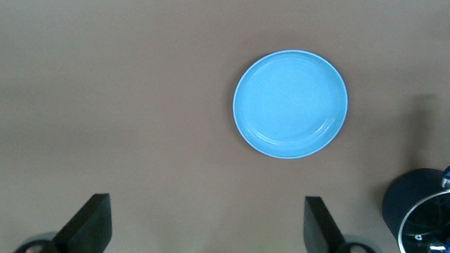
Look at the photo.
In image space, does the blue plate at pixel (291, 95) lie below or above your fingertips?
above
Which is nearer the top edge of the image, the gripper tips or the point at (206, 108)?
the point at (206, 108)
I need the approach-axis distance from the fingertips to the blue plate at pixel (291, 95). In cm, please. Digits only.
42.0
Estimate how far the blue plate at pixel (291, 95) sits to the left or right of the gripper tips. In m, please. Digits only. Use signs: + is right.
+0.120
